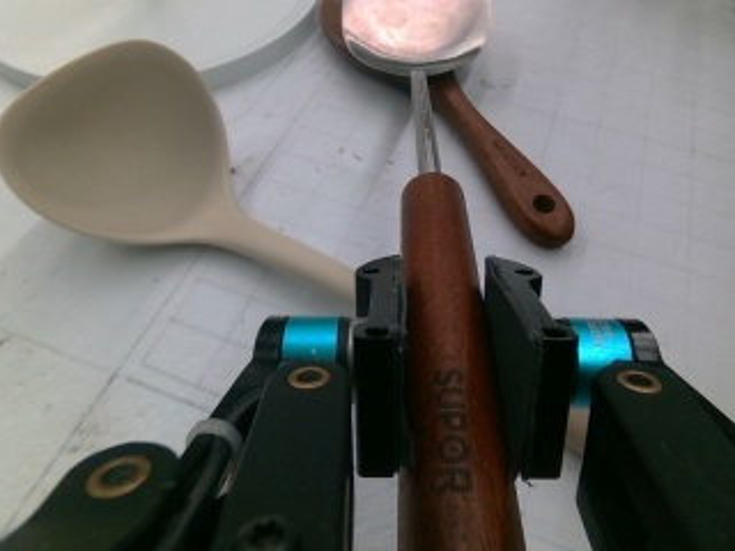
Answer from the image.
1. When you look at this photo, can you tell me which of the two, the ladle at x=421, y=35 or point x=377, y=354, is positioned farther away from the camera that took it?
Farther: the ladle at x=421, y=35
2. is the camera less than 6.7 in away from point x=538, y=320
Yes
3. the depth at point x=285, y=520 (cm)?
It's about 4.7 cm away.
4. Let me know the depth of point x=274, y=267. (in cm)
It's roughly 20.3 cm from the lens.
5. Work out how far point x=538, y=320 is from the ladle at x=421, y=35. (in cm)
About 22.8 cm, straight-line.
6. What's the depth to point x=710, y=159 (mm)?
About 242 mm from the camera.
